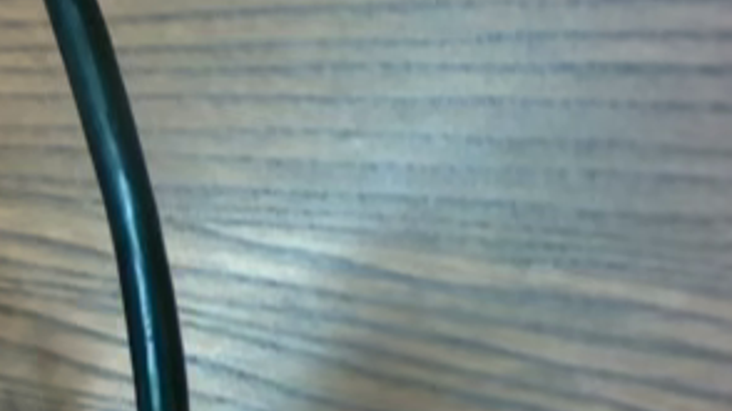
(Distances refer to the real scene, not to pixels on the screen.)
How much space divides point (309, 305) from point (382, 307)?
1.9 centimetres

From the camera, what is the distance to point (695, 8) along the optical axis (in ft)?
0.723

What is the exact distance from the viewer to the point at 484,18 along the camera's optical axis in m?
0.221

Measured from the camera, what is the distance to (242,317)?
0.215m

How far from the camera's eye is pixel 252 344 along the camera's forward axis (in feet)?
0.705

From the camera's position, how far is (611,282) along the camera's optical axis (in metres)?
0.215

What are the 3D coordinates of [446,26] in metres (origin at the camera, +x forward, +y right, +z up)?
(0.221, 0.020, 0.046)

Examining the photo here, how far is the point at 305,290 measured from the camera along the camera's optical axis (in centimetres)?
21.6

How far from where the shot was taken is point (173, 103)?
0.724 ft

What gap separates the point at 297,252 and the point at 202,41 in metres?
0.064

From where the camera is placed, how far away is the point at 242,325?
21.5 centimetres

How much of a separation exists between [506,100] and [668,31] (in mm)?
41

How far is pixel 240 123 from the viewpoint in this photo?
22.0cm

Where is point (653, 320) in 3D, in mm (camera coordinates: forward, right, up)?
(214, 68, -28)

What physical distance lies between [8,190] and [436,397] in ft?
0.432

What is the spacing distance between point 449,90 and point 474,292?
0.172 feet

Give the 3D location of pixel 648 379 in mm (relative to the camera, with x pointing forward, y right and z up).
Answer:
(213, 67, -43)

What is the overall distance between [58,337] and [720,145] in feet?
0.581
